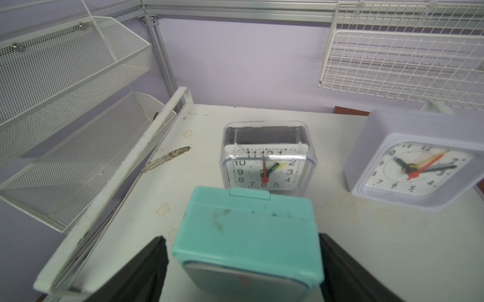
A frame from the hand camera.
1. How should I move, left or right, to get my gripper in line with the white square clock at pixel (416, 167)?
Right.
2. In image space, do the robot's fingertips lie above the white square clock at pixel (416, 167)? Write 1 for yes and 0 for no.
0.
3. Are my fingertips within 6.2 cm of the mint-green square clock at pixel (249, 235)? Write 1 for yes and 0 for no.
1
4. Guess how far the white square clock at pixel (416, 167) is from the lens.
~11.3 cm.
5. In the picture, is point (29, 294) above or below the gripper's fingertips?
Below.
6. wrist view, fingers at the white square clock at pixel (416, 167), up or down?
Up.
